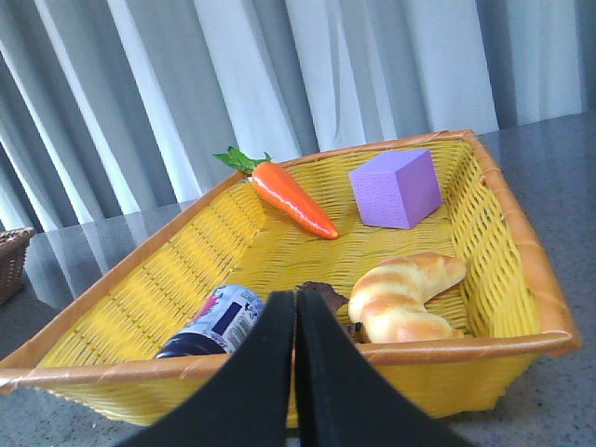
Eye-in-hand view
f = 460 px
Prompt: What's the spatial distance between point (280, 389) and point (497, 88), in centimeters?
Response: ~74.2 cm.

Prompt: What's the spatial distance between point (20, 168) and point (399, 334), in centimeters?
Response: ~81.5 cm.

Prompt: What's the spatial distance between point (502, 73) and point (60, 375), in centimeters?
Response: ~70.0 cm.

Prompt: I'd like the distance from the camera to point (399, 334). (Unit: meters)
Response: ~0.248 m.

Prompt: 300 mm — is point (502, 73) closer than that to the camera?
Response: No.

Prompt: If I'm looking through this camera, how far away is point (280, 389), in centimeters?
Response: ~7.1 cm.

